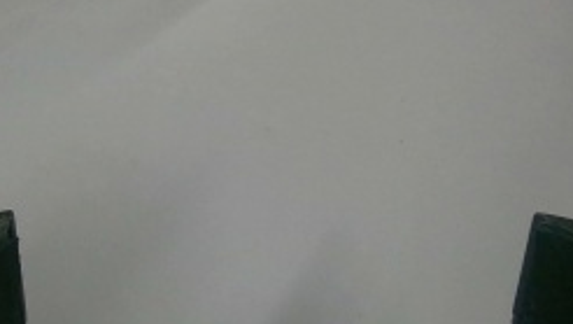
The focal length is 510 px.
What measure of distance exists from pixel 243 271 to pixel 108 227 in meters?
0.050

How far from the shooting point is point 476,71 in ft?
0.924

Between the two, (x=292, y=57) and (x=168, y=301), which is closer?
(x=168, y=301)

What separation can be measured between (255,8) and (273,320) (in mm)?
177

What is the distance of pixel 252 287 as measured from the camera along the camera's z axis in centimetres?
17.0

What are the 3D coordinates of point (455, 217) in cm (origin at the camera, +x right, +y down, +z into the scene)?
(6.7, 2.3, 21.1)

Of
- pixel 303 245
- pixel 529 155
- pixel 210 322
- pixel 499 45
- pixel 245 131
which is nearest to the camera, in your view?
pixel 210 322

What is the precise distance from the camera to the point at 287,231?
0.188 m

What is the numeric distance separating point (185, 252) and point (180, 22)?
13.4cm

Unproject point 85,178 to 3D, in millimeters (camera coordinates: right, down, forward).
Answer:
(-76, 6, 183)

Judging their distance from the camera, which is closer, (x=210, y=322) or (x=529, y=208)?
(x=210, y=322)

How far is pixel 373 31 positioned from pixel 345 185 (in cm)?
11.3

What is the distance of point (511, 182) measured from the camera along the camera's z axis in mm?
232

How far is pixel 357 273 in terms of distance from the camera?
0.184 m

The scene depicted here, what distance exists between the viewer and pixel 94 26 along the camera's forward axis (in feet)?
0.788

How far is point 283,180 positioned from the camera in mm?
204

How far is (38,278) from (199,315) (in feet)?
0.177

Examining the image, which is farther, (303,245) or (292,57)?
(292,57)

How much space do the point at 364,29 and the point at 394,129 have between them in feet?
0.245

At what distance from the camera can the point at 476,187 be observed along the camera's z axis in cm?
22.5

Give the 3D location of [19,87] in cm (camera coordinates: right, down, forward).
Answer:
(-11.4, -3.2, 20.5)

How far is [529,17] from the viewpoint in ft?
1.083

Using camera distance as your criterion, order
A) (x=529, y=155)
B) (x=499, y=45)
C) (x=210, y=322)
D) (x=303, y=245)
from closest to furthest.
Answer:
(x=210, y=322), (x=303, y=245), (x=529, y=155), (x=499, y=45)
